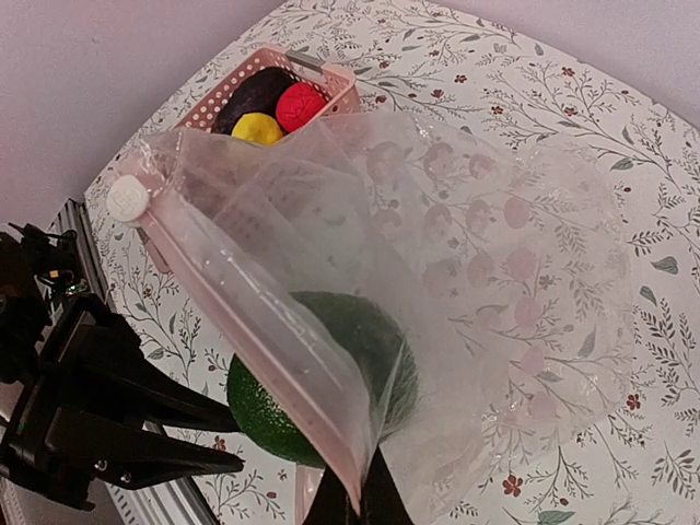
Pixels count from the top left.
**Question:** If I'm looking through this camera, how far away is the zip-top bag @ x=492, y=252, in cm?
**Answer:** 32.9 centimeters.

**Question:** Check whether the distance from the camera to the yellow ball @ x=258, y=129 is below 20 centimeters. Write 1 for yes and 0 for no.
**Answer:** 0

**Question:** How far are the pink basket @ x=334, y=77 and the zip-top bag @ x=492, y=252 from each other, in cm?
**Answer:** Around 25.9 centimeters, point to point.

